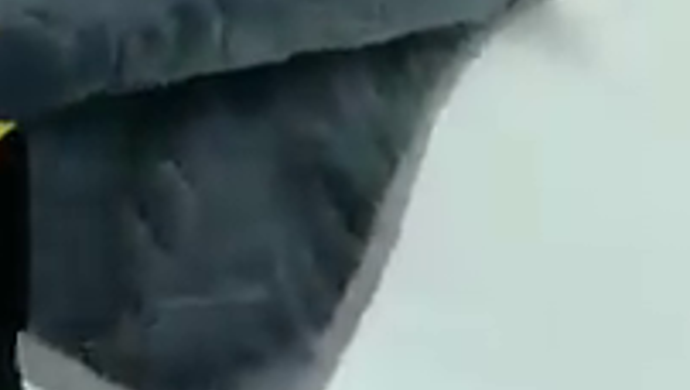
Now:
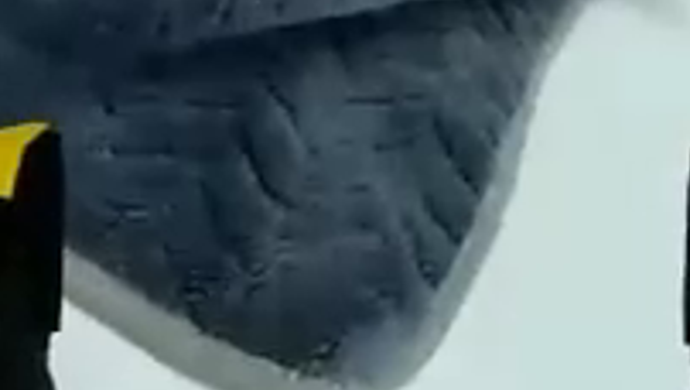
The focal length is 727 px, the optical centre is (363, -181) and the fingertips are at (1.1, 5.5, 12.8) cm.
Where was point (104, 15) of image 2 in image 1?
out of view
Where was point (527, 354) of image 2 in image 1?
out of view
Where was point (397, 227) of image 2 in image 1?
[285, 277]
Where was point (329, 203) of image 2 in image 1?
[219, 253]
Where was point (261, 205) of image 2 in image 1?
[152, 256]
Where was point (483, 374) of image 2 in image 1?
out of view
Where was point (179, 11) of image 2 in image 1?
[70, 72]
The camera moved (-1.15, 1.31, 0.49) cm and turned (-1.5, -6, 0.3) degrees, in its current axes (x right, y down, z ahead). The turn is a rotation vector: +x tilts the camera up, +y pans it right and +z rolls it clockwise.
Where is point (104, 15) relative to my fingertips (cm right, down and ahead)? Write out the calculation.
In image 1: out of view, so can't triangulate
Depth by eye ~ 16.3 cm
Right of the camera ~ -6.3 cm
Down from the camera ~ 4.7 cm
Offset = (right, down, depth) - fingertips = (-6.3, 4.7, 16.3) - (1.1, 5.5, 12.8) = (-7.4, -0.8, 3.5) cm
Between the fingers? no
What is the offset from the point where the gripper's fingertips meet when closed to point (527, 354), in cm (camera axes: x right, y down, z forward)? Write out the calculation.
In image 1: out of view, so can't triangulate
Depth by eye ~ 14.4 cm
Right of the camera ~ 4.2 cm
Down from the camera ~ 13.6 cm
Offset = (right, down, depth) - fingertips = (4.2, 13.6, 14.4) - (1.1, 5.5, 12.8) = (3.1, 8.1, 1.6) cm
Between the fingers? no
